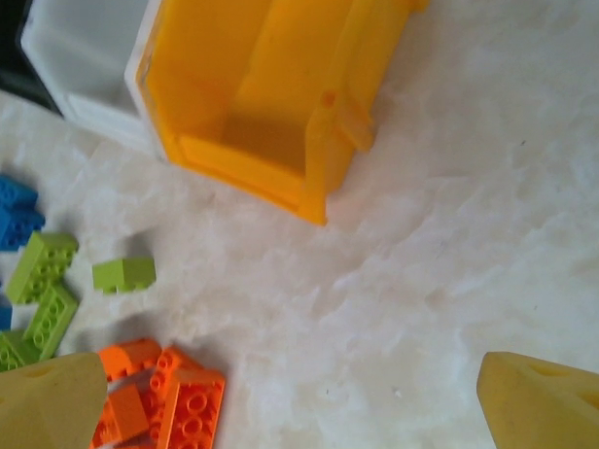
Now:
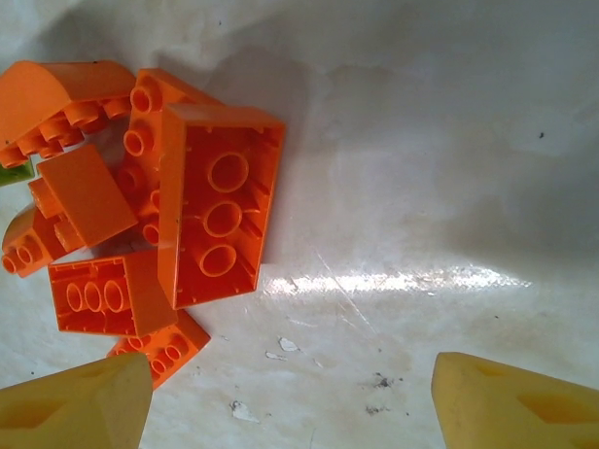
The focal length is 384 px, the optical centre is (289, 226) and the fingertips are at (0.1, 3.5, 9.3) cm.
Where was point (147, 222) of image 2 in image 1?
[154, 426]
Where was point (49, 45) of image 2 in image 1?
[121, 326]
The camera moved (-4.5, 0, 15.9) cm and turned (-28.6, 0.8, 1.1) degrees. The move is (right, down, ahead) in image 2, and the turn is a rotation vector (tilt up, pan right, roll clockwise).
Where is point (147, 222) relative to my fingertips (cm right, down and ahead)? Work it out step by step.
In image 1: (154, 426)
Lens distortion: small, but the parallax is too slight for a reliable depth
Estimated depth ≈ 15.2 cm
Right of the camera = (x - centre x) · depth / focal length = (147 - 289) · 15.2 / 384 = -5.6 cm
Down from the camera = (y - centre y) · depth / focal length = (222 - 226) · 15.2 / 384 = -0.2 cm
Offset = (right, down, depth) - fingertips = (-5.6, -0.2, 15.2) - (0.1, 3.5, 9.3) = (-5.7, -3.7, 5.9) cm
Between the fingers? no
